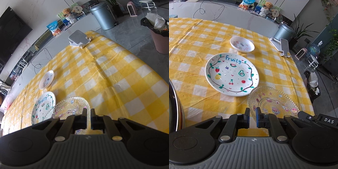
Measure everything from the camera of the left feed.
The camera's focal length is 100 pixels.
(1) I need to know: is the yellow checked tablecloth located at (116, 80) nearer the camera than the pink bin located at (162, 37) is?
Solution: yes
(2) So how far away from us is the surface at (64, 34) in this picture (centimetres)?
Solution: about 131 cm
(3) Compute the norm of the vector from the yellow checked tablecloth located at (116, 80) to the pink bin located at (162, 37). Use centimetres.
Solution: about 57 cm
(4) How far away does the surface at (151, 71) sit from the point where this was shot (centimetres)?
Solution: about 17 cm
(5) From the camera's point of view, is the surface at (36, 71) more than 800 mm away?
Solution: yes
